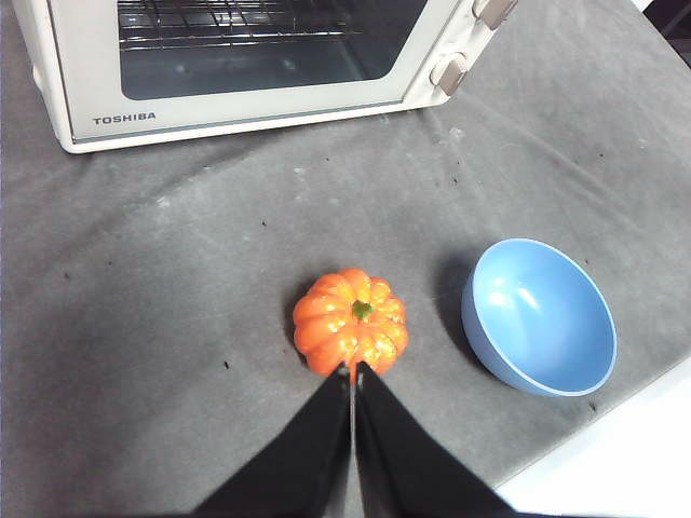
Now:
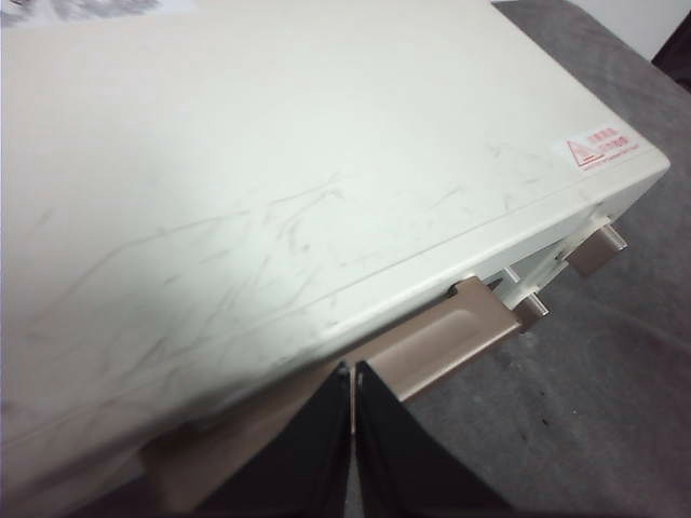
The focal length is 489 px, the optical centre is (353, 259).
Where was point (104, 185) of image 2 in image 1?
out of view
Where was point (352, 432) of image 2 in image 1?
on the gripper
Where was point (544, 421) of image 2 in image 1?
[456, 179]
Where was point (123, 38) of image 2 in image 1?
out of view
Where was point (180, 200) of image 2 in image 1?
out of view
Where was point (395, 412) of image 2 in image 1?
on the gripper
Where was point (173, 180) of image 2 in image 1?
out of view
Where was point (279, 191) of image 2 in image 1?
out of view
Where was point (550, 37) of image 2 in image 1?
out of view
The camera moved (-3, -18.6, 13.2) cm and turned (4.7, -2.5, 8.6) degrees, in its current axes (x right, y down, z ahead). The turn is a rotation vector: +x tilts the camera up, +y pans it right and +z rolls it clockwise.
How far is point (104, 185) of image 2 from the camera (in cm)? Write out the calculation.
Match in image 1: out of view, so can't triangulate
Depth by eye ≈ 16.5 cm
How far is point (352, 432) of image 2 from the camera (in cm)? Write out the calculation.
Match in image 1: it moves with the camera, so can't triangulate
Depth by eye ≈ 11.3 cm
